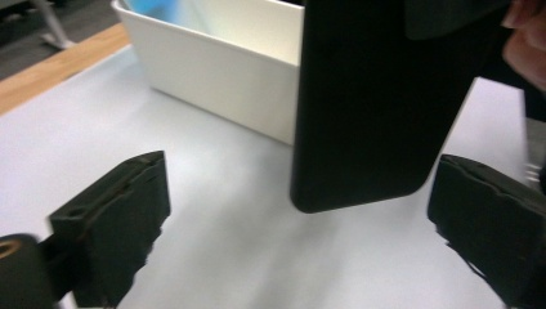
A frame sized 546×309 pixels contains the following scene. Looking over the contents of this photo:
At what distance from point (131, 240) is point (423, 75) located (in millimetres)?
114

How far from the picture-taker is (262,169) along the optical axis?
0.858 ft

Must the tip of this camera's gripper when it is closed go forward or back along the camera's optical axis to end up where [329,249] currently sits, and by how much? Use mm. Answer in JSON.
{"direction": "forward", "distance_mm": 102}

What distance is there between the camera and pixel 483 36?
104 mm

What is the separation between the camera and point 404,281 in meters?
0.203

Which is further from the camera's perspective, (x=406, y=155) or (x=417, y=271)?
(x=417, y=271)

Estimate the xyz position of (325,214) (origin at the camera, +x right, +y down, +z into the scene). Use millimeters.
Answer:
(44, 50, 235)

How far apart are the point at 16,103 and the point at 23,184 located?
0.514 feet

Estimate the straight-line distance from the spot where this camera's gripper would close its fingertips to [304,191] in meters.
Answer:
0.017

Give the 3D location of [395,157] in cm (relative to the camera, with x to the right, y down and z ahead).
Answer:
(5.7, 0.1, 12.9)

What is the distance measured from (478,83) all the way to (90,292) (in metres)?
0.455

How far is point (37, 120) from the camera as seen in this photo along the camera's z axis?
28.9cm

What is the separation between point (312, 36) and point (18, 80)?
0.440 metres

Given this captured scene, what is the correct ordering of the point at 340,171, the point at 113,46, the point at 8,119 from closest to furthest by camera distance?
the point at 340,171, the point at 8,119, the point at 113,46

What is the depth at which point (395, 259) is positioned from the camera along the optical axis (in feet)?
0.697

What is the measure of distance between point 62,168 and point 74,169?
1.1 centimetres

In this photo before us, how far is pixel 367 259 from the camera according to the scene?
0.212 m

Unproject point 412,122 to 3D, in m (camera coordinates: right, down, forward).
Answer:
(0.060, -0.014, 0.120)

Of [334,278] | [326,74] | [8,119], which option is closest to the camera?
[326,74]

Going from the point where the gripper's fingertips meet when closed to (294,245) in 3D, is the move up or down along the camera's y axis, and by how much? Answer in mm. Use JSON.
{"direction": "down", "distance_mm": 62}

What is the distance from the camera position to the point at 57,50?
1.488 metres

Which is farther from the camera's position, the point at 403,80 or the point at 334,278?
the point at 334,278

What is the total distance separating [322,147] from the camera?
11.6cm

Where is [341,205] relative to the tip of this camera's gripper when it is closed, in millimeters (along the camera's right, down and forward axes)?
(25, 18, 26)

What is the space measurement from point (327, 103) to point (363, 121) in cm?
1.9

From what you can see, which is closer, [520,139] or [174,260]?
[174,260]

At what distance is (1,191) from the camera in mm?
235
